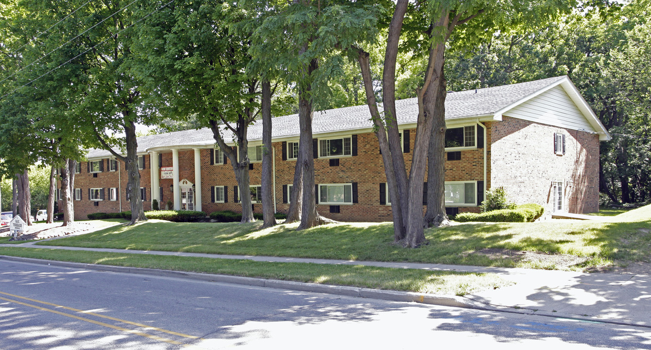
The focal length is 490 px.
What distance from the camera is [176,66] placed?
18094 millimetres

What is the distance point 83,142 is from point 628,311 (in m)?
27.7

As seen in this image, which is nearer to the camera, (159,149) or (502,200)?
(502,200)

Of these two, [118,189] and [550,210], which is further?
[118,189]

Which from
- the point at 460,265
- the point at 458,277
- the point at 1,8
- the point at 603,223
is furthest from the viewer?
the point at 1,8

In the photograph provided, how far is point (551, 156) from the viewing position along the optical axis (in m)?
26.1

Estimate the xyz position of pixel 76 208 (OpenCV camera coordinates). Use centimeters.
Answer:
(-2414, 323, 4778)

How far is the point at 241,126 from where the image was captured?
73.3 ft

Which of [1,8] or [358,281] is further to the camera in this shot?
[1,8]

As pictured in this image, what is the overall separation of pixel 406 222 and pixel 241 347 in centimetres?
909

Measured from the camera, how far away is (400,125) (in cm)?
2330

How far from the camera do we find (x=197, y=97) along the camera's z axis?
63.6ft

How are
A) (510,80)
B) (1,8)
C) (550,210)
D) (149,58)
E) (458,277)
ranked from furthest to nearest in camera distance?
1. (510,80)
2. (1,8)
3. (550,210)
4. (149,58)
5. (458,277)

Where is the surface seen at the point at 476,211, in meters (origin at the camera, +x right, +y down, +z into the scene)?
(6.71, 1.64, 21.94)

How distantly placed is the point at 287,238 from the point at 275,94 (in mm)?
8751

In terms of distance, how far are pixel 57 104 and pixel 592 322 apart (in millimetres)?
24547

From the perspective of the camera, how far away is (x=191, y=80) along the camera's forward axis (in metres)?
18.5

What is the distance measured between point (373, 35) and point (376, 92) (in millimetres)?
30837

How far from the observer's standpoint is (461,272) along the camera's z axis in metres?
10.4

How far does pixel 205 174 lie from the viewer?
113 ft

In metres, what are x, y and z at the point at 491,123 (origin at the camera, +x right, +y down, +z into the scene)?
(7.26, -2.26, 21.53)

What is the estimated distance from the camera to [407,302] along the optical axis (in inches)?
344

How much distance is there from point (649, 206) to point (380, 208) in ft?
44.1
